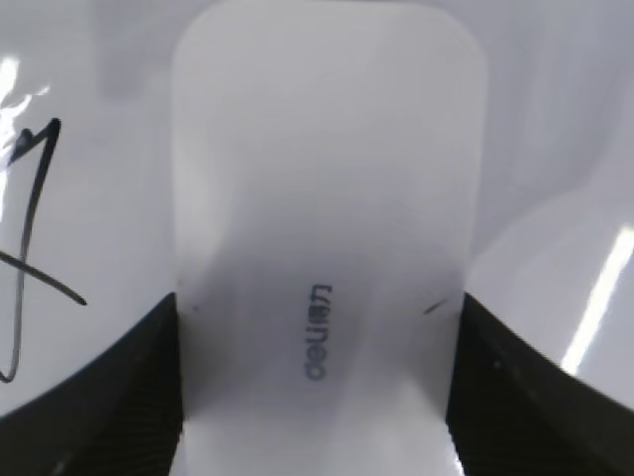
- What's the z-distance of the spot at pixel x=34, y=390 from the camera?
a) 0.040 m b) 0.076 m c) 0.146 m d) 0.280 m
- c) 0.146 m
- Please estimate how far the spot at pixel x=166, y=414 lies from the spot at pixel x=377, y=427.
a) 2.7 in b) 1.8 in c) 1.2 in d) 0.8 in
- b) 1.8 in
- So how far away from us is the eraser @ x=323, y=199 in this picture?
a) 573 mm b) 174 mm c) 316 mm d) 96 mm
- d) 96 mm
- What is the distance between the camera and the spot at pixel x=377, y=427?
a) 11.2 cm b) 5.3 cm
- a) 11.2 cm
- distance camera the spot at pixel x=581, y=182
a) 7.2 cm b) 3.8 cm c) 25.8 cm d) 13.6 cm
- d) 13.6 cm
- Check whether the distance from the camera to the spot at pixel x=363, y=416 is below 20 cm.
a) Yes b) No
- a) Yes
